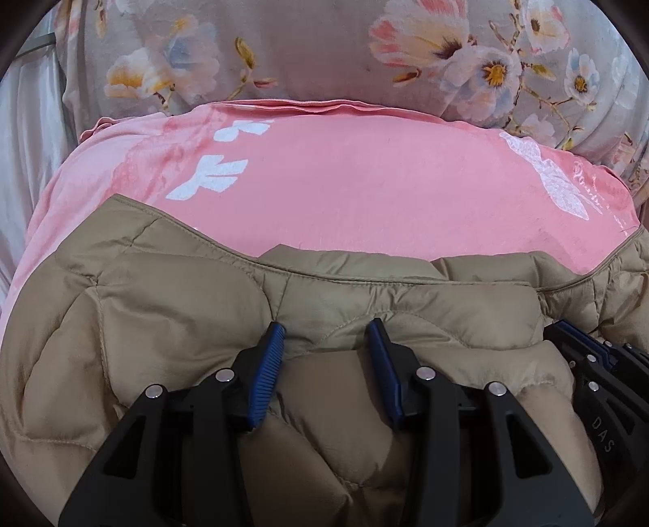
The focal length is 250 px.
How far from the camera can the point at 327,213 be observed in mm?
245

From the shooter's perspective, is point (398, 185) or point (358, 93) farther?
point (358, 93)

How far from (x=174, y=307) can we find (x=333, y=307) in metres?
0.073

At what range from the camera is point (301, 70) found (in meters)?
0.350

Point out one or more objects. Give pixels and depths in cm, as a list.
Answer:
- pink blanket (365, 183): 27.6 cm

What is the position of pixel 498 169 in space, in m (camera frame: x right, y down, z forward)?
(0.273, -0.148, 0.302)

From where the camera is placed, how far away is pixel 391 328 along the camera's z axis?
112 millimetres

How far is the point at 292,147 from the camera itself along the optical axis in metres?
0.331

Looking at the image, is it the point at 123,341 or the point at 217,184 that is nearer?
the point at 123,341

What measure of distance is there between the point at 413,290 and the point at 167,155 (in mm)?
388

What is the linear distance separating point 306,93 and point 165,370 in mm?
486

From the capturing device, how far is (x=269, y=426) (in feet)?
0.233

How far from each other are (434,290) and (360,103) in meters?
0.430

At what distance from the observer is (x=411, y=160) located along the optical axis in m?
0.302

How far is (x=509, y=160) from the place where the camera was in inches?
12.97

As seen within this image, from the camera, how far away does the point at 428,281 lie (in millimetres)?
123

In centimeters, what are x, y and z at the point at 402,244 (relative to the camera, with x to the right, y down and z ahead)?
(7.0, -1.7, 21.5)

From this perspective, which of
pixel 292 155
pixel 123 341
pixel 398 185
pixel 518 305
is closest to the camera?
pixel 123 341
